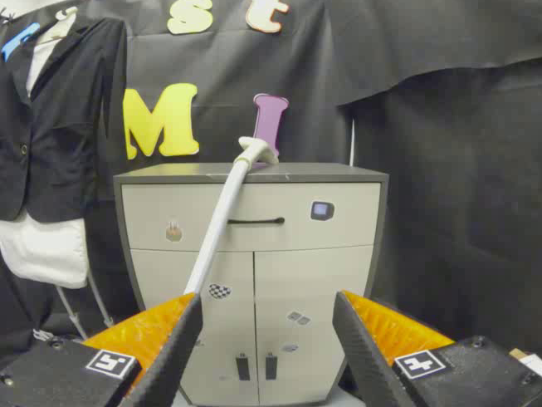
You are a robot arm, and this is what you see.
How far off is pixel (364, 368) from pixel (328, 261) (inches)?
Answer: about 17.5 inches
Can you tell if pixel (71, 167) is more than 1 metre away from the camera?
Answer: no
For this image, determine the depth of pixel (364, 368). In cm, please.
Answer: about 8.7 centimetres
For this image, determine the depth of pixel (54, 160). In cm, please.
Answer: about 44.6 centimetres
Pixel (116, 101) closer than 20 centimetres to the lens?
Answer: no
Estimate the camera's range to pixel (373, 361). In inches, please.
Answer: about 3.2 inches
